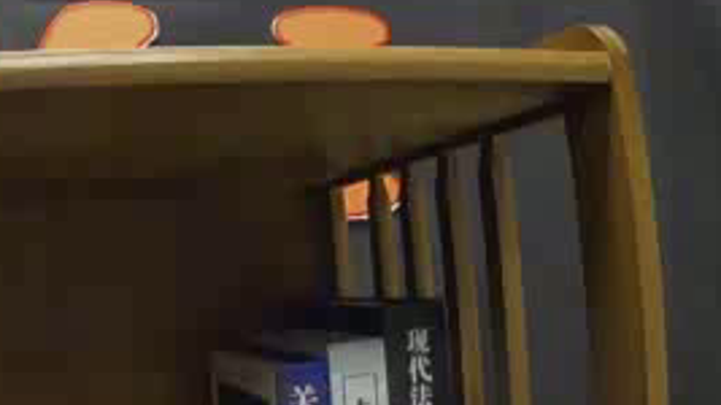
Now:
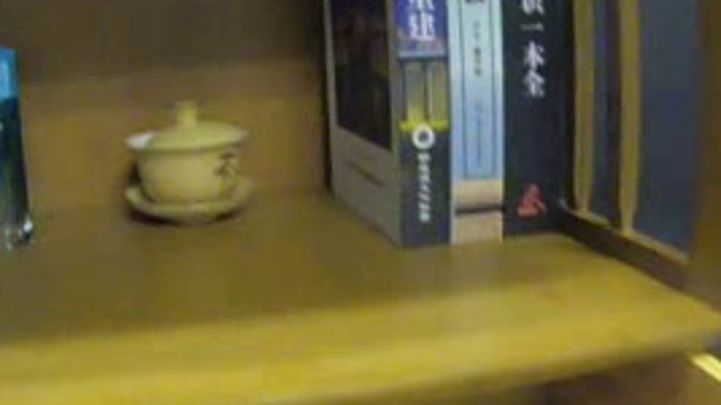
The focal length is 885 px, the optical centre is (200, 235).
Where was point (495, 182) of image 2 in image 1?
out of view
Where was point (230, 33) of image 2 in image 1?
out of view
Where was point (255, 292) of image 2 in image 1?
out of view
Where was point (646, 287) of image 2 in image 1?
out of view
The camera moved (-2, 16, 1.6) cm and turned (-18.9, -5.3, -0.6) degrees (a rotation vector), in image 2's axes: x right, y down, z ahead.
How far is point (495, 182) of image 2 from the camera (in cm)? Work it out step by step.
Same point in image 1: out of view, so can't triangulate
Depth ≈ 51.9 cm
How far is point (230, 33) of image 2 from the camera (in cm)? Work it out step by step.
Same point in image 1: out of view, so can't triangulate
Depth ≈ 66.8 cm
